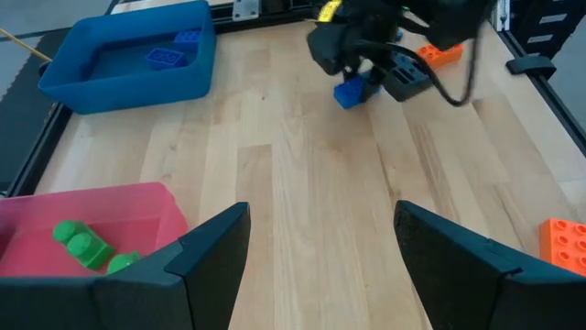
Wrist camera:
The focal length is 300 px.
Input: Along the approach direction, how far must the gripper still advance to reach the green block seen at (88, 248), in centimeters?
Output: Roughly 18cm
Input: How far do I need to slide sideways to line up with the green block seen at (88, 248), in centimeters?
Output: 24cm to the left
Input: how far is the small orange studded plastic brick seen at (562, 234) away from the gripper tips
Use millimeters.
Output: Roughly 311mm
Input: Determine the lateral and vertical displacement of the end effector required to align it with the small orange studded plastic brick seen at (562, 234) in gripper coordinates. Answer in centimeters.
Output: 25cm to the right, 10cm down
